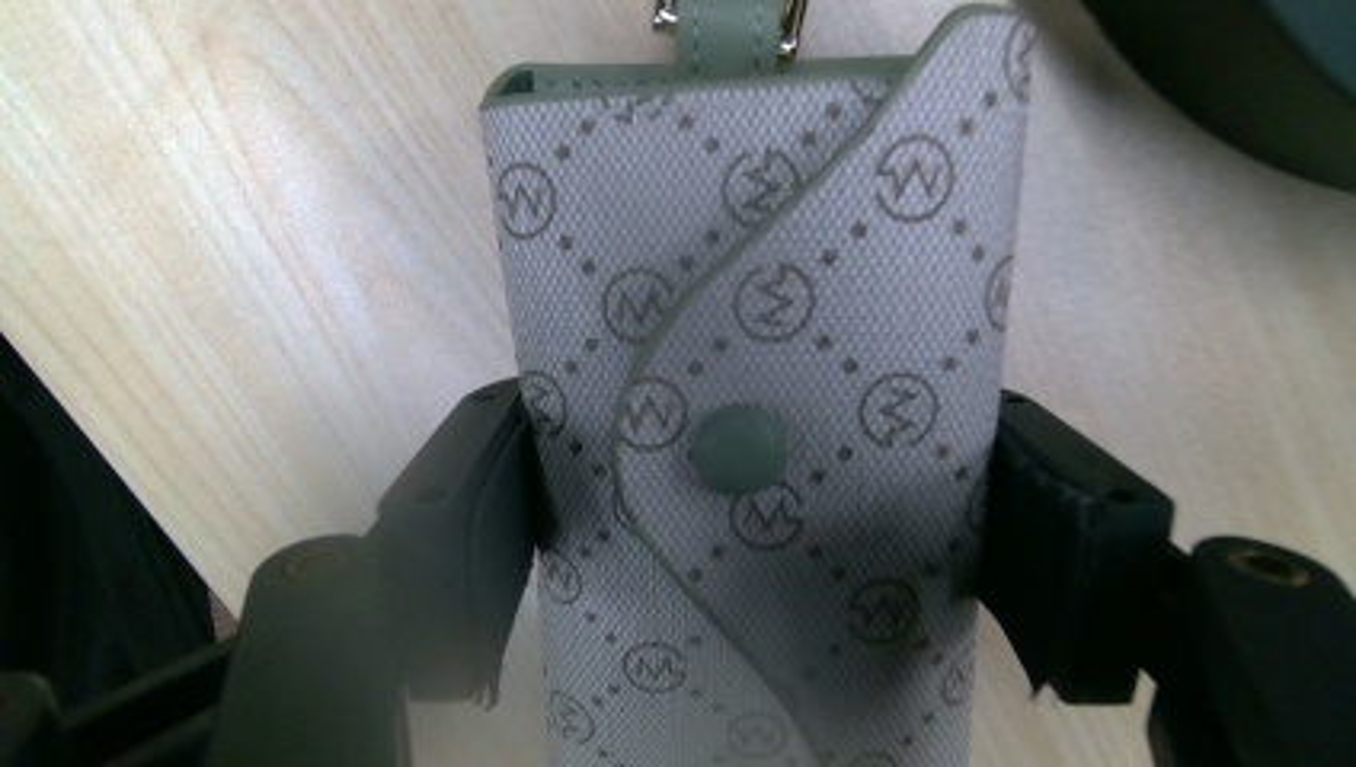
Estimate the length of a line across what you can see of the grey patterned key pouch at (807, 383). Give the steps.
True span ≈ 5.3 cm
Opposite edges: (522, 383), (996, 383)
Span in the image = 996 - 522 = 474 px
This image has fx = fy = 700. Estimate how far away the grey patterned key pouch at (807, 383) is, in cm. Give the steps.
Depth = focal length · true span / span in the image = 700 · 5.3 / 474 = 7.8 cm
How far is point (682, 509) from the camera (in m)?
0.078
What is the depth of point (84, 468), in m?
0.198
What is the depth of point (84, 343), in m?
0.128
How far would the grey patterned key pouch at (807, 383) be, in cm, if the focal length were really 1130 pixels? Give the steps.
Depth = focal length · true span / span in the image = 1130 · 5.3 / 474 = 12.6 cm
